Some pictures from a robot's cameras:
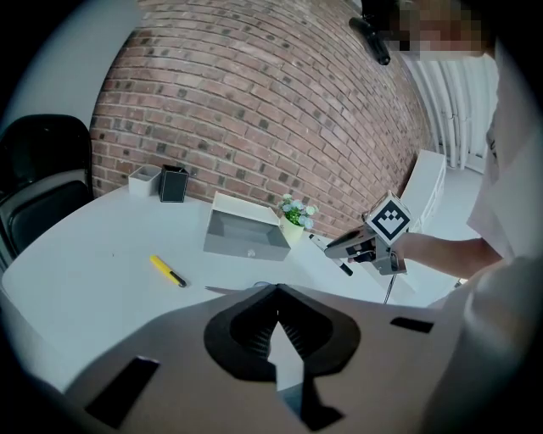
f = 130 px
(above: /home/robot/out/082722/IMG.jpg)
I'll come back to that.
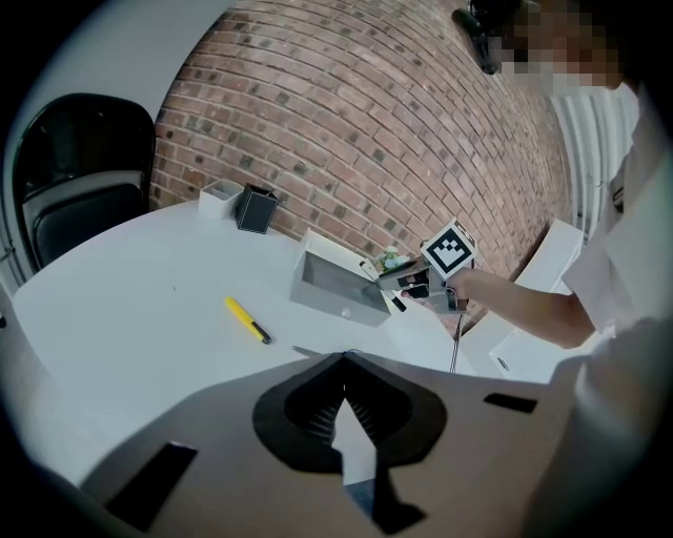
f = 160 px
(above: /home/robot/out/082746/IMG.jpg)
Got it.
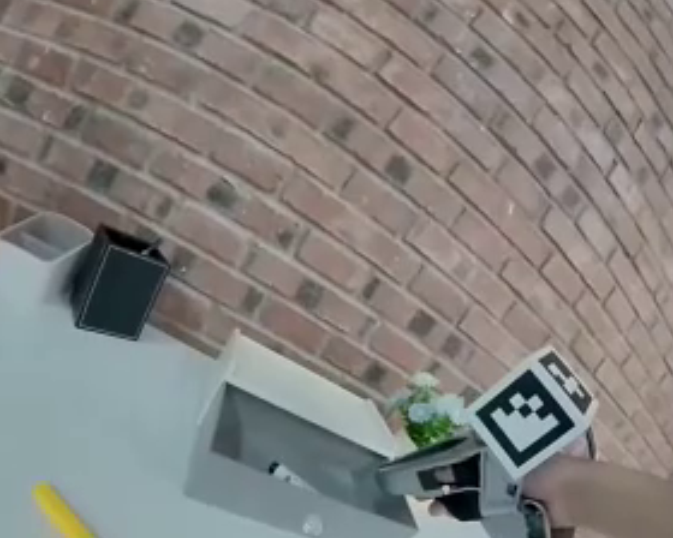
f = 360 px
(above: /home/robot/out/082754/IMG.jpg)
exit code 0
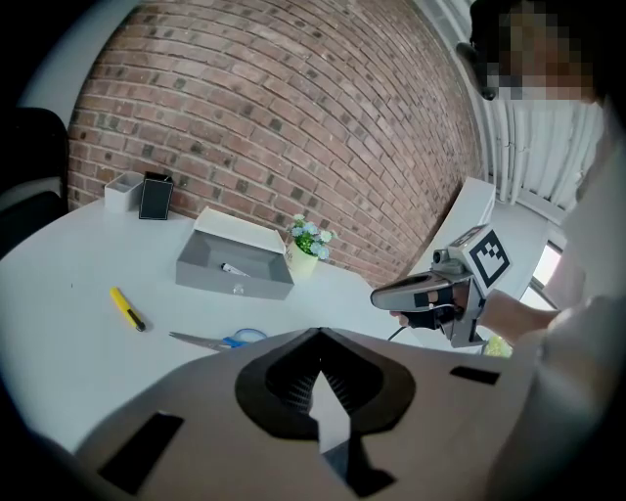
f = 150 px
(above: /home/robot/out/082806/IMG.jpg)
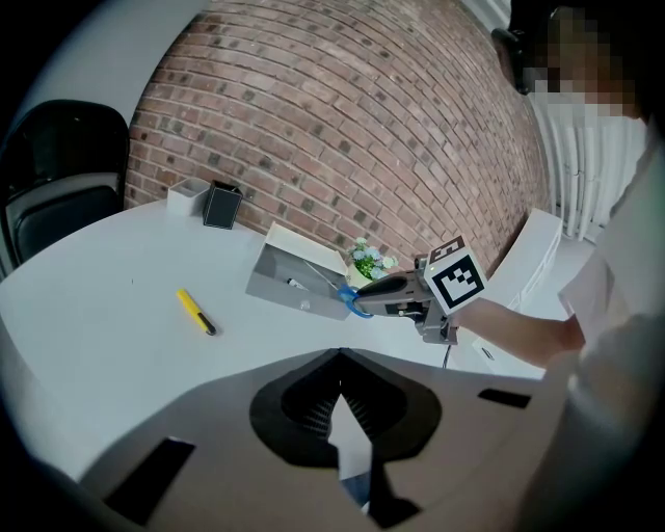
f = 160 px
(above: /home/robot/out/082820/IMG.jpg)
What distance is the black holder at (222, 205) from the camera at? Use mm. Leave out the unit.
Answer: 369
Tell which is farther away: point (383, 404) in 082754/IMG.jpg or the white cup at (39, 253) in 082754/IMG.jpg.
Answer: point (383, 404) in 082754/IMG.jpg
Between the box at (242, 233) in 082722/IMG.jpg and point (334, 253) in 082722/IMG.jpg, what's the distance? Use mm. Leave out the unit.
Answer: 292
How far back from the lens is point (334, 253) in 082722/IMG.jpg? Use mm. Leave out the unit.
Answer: 272
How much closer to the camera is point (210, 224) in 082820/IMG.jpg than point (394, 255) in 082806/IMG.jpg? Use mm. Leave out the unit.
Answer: 638
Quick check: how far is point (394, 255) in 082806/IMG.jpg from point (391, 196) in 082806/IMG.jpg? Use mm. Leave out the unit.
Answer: 474
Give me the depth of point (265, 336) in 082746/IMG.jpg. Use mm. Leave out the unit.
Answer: 202
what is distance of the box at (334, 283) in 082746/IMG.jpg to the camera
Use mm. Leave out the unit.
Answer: 428
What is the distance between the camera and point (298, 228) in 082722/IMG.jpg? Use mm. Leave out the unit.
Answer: 532
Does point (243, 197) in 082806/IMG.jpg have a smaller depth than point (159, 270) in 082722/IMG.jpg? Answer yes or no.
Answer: No.
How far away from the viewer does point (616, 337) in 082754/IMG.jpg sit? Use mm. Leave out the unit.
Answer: 700
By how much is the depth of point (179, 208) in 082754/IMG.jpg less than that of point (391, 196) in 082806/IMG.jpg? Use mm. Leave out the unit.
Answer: 182
